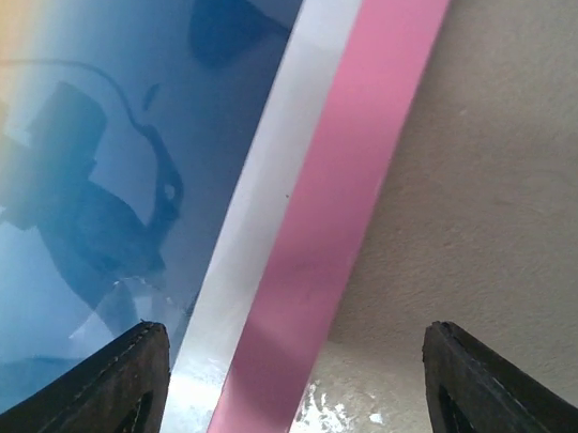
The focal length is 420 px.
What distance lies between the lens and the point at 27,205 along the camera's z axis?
147mm

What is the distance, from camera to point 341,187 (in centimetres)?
11.0

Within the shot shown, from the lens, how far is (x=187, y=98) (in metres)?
0.14

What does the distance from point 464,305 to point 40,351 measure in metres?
0.14

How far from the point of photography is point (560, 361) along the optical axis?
4.44 inches

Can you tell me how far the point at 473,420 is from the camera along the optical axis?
0.07 m

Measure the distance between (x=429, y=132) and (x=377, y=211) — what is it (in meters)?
0.03

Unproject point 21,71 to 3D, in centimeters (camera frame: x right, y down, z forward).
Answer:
(-9.5, -5.2, 14.7)

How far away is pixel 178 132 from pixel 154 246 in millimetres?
38

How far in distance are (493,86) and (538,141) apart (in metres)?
0.02

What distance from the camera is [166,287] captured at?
0.14m

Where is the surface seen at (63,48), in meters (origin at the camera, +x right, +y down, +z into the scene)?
(-0.079, -0.059, 0.145)

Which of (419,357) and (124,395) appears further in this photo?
(419,357)

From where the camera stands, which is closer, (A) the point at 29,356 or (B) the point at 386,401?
(B) the point at 386,401

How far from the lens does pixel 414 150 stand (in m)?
0.12

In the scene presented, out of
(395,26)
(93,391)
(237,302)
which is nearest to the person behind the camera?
(93,391)

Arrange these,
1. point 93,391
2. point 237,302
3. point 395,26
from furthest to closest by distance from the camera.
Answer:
point 237,302, point 395,26, point 93,391

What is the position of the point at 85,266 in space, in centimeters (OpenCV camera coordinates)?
(-6.9, 1.7, 14.3)

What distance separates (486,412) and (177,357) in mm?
95

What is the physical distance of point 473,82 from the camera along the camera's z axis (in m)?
0.12

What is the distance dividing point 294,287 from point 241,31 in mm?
82

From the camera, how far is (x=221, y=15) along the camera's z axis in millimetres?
134
